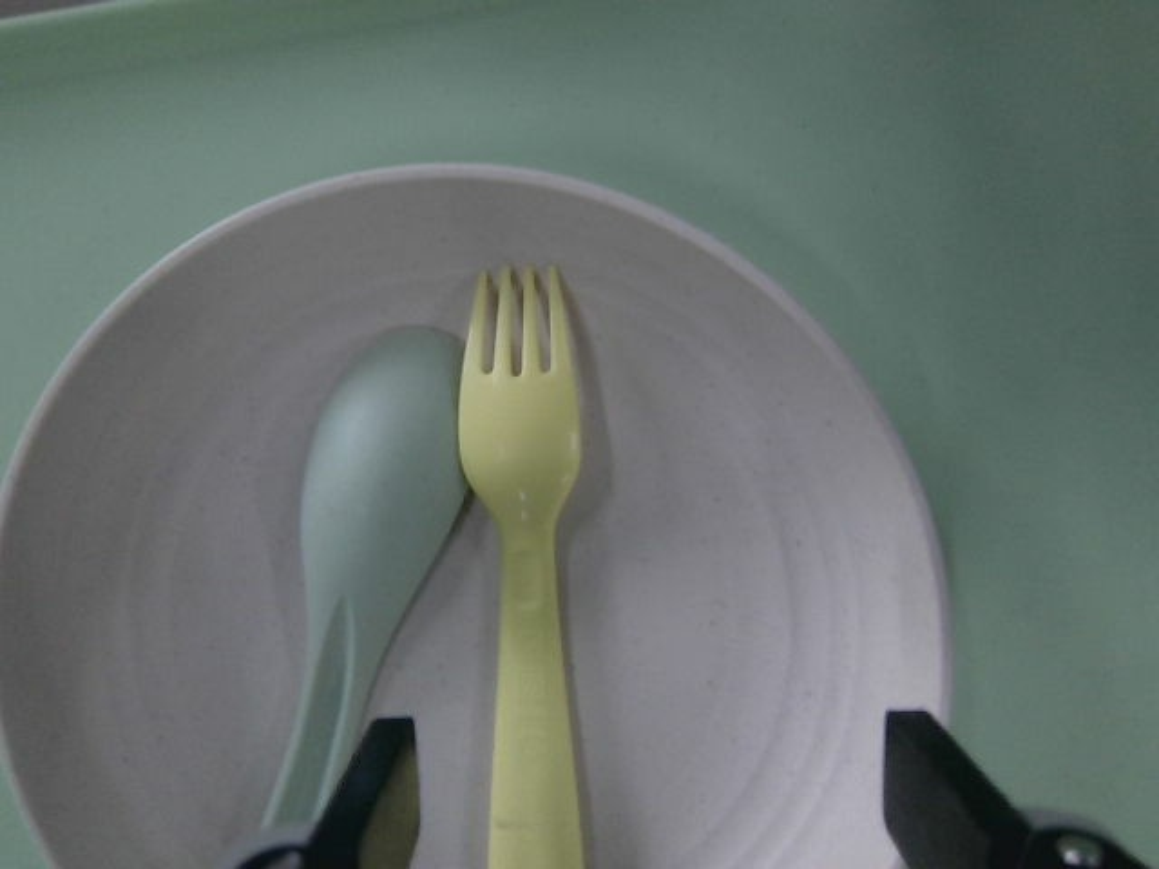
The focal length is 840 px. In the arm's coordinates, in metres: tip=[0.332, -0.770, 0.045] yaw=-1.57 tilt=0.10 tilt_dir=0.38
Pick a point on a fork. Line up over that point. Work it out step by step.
Fork: at (517, 402)
Where the gripper would land: (641, 683)
Offset right in the picture ≈ -0.026 m
Offset up in the picture ≈ 0.066 m
Picture right, in the arm's axes = (cos(yaw), sin(yaw)) = (cos(-1.57), sin(-1.57)) = (0.001, -1.000)
Picture up, in the arm's axes = (-sin(yaw), cos(yaw)) = (1.000, 0.001)
Move = offset right · picture right + offset up · picture up = -0.026 · (0.001, -1.000) + 0.066 · (1.000, 0.001) = (0.066, 0.026) m
Goal = tip + move = (0.332, -0.770) + (0.066, 0.026) = (0.398, -0.744) m
Distance to move = √(0.066² + 0.026²) = 0.071 m
Lined up before moving (within 0.02 m)? 0.071 ≥ 0.02, so no
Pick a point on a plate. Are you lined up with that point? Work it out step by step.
Plate: at (750, 565)
Where the gripper would land: (641, 683)
Offset right in the picture ≈ 0.025 m
Offset up in the picture ≈ 0.028 m
Picture right, in the arm's axes = (cos(yaw), sin(yaw)) = (cos(-1.57), sin(-1.57)) = (0.001, -1.000)
Picture up, in the arm's axes = (-sin(yaw), cos(yaw)) = (1.000, 0.001)
Move = offset right · picture right + offset up · picture up = 0.025 · (0.001, -1.000) + 0.028 · (1.000, 0.001) = (0.028, -0.025) m
Goal = tip + move = (0.332, -0.770) + (0.028, -0.025) = (0.360, -0.795) m
Distance to move = √(0.028² + (-0.025)²) = 0.038 m
Lined up (within 0.02 m)? 0.038 ≥ 0.02, so no
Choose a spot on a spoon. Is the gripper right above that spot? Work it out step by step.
Spoon: at (384, 489)
Where the gripper would land: (641, 683)
Offset right in the picture ≈ -0.054 m
Offset up in the picture ≈ 0.048 m
Picture right, in the arm's axes = (cos(yaw), sin(yaw)) = (cos(-1.57), sin(-1.57)) = (0.001, -1.000)
Picture up, in the arm's axes = (-sin(yaw), cos(yaw)) = (1.000, 0.001)
Move = offset right · picture right + offset up · picture up = -0.054 · (0.001, -1.000) + 0.048 · (1.000, 0.001) = (0.048, 0.054) m
Goal = tip + move = (0.332, -0.770) + (0.048, 0.054) = (0.380, -0.716) m
Distance to move = √(0.048² + 0.054²) = 0.072 m
Lined up (within 0.02 m)? 0.072 ≥ 0.02, so no
